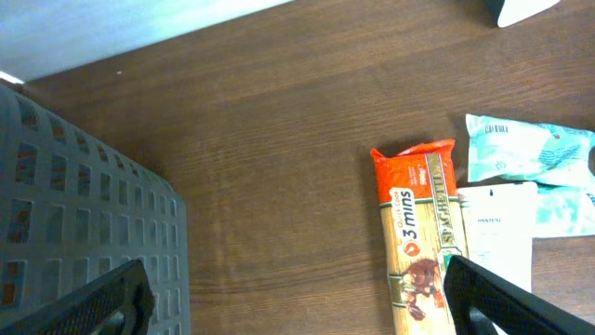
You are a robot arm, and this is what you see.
(1) how much behind the surface at (337,278) is the surface at (290,15)
Report lengths in millimetres.
Solution: Estimated 111mm.
(2) I want to know how far the surface at (170,161) is from the camera. Report lengths in millimetres.
Solution: I'd estimate 445mm.
(3) Depth of the surface at (125,96) from the viewer? Report lengths in millimetres.
Solution: Close to 495mm.
(4) Looking at this photo, what's the depth of the surface at (179,149)? Report lengths in millimetres.
Solution: That's 447mm.
(5) Is the separation between the surface at (290,221) and the camera under 900mm?
Solution: Yes.
(6) How far is the surface at (268,130) from me, looking through this camera? Report lengths in millimetres.
Solution: Estimated at 426mm.
